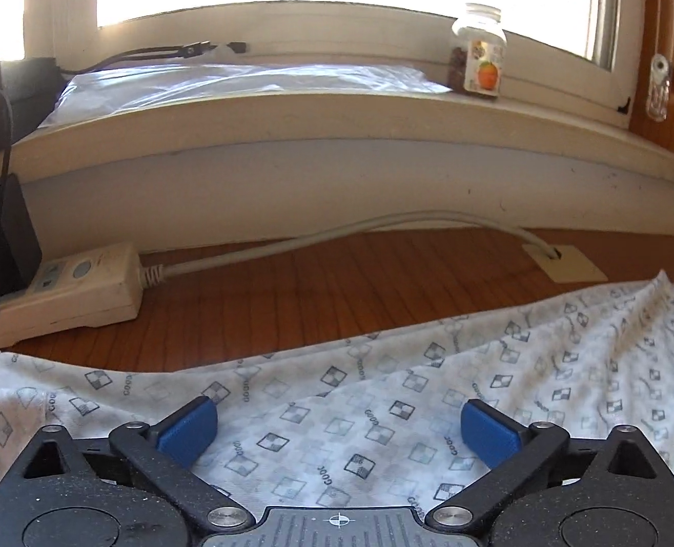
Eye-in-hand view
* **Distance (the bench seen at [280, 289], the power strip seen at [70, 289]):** 128 mm
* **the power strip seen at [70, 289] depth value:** 179 mm
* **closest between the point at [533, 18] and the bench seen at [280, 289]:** The bench seen at [280, 289]
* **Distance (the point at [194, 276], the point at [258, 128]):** 104 mm
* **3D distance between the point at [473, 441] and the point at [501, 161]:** 237 mm
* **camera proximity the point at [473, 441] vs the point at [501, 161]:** The point at [473, 441]
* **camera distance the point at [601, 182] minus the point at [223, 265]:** 80 mm
